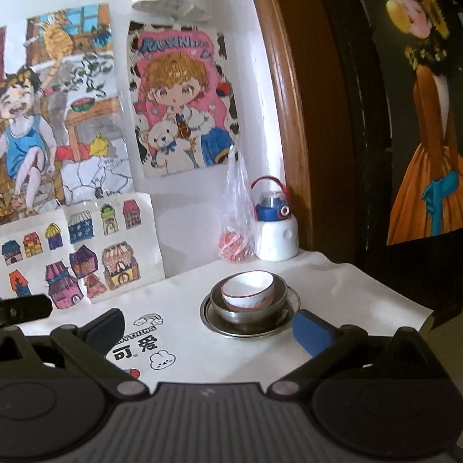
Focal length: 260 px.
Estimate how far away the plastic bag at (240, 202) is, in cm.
63.5
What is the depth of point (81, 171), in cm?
49.9
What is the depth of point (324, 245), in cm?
69.5
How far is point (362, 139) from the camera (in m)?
0.640
